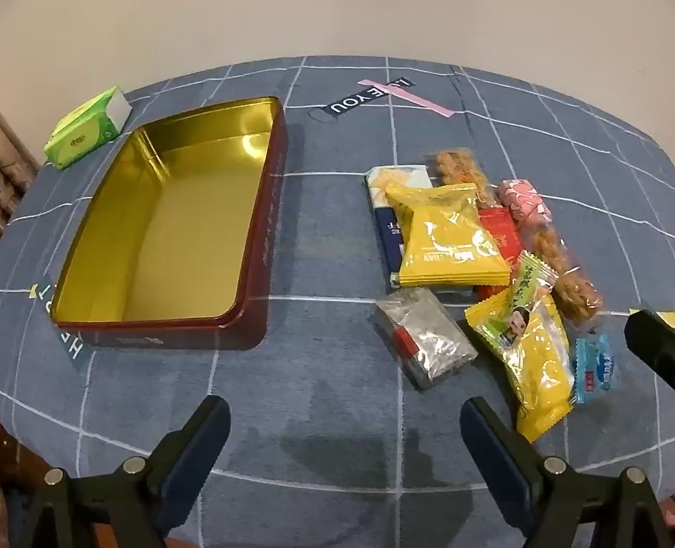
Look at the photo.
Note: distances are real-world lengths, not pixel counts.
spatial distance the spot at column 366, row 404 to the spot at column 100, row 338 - 0.22 m
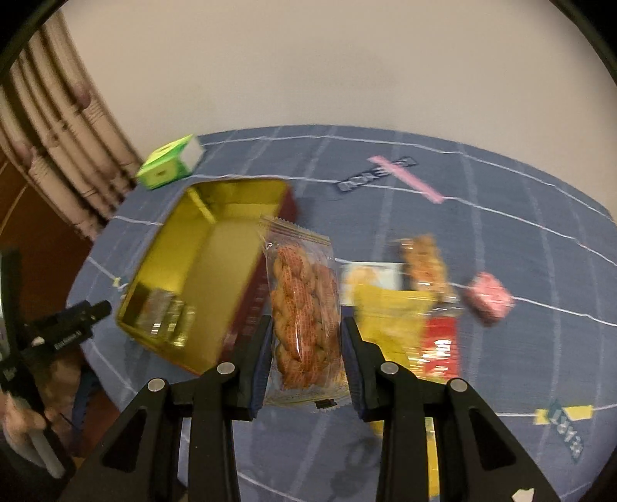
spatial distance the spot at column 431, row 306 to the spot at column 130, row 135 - 1.07 m
